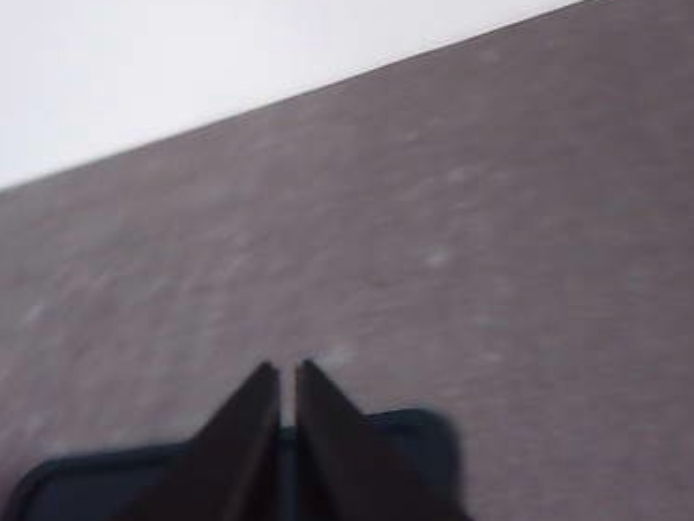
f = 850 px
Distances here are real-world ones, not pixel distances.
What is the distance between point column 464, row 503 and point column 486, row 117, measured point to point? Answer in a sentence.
Point column 486, row 117 lies at a distance from point column 464, row 503 of about 31.2cm.
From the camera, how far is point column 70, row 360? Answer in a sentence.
The picture puts point column 70, row 360 at a depth of 59.2cm.
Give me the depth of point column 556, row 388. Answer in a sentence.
The depth of point column 556, row 388 is 42.9cm.
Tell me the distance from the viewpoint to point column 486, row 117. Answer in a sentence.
The estimated depth of point column 486, row 117 from the camera is 62.4cm.
